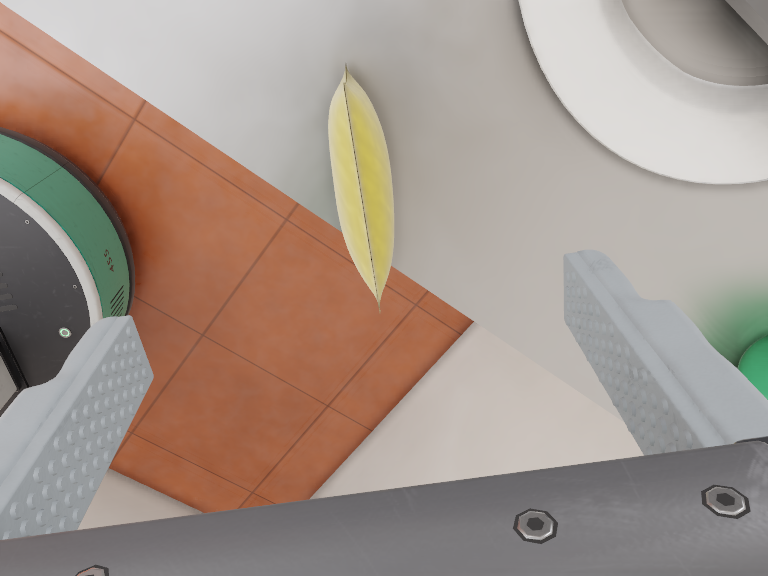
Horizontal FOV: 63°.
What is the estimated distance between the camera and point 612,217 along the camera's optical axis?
0.363 m

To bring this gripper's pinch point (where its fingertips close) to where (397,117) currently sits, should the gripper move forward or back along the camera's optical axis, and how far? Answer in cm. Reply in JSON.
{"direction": "forward", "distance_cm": 16.8}

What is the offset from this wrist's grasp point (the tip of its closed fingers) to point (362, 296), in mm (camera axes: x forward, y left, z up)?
(1288, 41, -12)

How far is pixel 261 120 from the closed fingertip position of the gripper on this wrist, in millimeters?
199

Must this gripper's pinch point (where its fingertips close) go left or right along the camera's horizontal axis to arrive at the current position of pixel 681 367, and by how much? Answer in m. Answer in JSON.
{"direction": "right", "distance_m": 0.060}

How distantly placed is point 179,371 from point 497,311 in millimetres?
1286

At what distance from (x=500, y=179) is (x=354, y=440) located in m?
1.382

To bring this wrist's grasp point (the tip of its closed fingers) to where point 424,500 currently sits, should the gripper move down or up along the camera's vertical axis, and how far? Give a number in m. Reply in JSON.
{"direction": "down", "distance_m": 0.018}

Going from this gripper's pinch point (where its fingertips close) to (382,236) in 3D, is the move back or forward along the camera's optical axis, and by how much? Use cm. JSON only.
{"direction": "forward", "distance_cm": 13.8}

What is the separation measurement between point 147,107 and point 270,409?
772 mm

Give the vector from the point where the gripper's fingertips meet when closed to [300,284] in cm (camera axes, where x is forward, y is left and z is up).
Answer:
(126.8, 18.2, 1.6)

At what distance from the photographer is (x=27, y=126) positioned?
124.9cm

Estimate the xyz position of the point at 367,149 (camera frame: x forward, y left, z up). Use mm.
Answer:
(282, 7, 62)

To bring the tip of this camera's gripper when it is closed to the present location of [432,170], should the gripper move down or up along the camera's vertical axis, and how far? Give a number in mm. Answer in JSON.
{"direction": "up", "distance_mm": 72}

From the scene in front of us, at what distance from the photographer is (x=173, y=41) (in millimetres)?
311

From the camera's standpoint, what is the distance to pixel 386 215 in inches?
11.87

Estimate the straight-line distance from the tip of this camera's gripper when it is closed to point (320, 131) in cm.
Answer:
19.4

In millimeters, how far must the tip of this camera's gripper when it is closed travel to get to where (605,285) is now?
63

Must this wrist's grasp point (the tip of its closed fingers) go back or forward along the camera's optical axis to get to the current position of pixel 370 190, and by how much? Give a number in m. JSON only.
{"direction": "forward", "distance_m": 0.124}

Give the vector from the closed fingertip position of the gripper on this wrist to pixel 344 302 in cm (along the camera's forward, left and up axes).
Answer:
(129.4, 8.3, -2.6)
